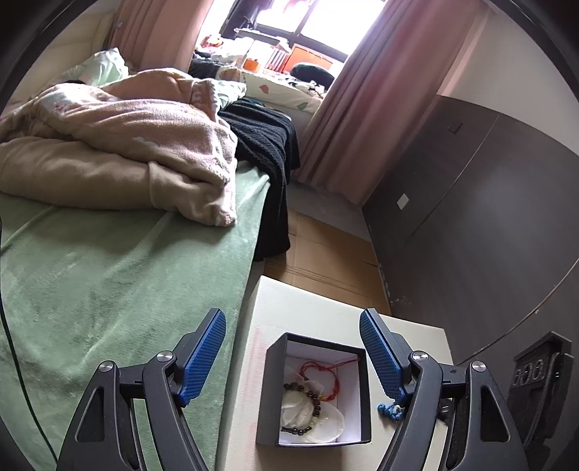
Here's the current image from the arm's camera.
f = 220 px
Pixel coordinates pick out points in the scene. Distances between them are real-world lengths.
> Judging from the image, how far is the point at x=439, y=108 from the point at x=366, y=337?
approx 166.5 centimetres
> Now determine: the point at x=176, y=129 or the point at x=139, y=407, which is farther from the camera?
The point at x=176, y=129 is further away.
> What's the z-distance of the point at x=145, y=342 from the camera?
Estimated at 18.7 centimetres.
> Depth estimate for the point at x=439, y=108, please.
Estimated at 101.6 centimetres.
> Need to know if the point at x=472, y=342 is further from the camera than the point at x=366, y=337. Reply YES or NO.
YES
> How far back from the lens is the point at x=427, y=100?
104.4 centimetres, roughly.
